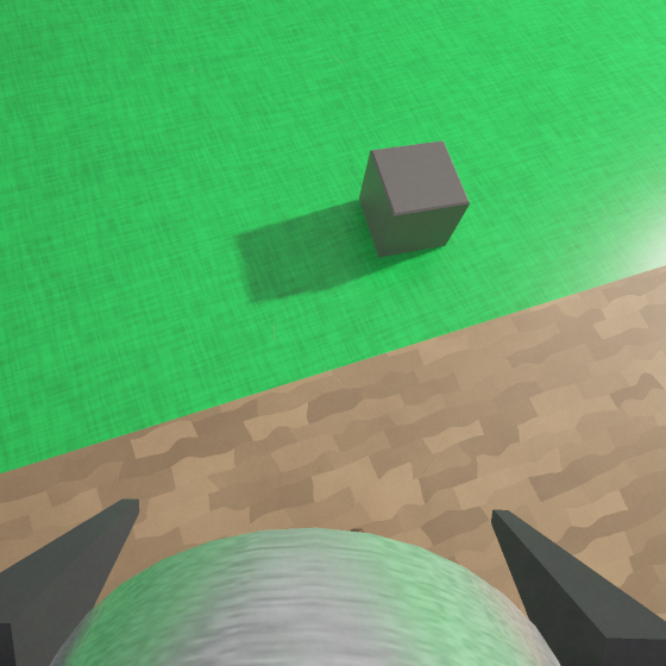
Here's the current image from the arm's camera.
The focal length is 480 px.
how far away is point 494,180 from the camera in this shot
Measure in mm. Its depth is about 320mm.
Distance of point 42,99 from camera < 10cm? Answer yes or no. No
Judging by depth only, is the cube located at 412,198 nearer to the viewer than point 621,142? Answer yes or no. Yes
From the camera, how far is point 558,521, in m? Somewhere near 0.241m.
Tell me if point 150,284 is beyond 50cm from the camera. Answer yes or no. No
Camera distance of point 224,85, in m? Looks like 0.328m.
